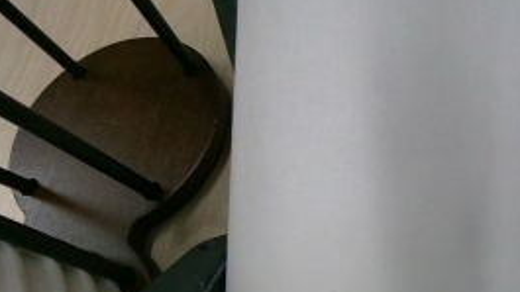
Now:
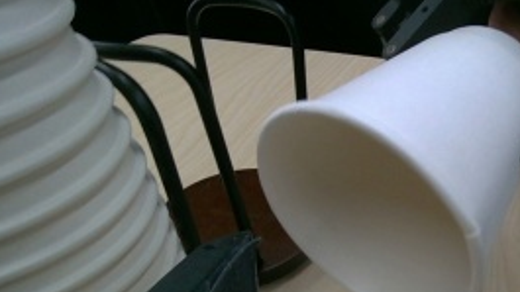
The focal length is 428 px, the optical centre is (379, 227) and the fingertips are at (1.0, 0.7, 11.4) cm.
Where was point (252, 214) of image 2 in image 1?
[127, 118]
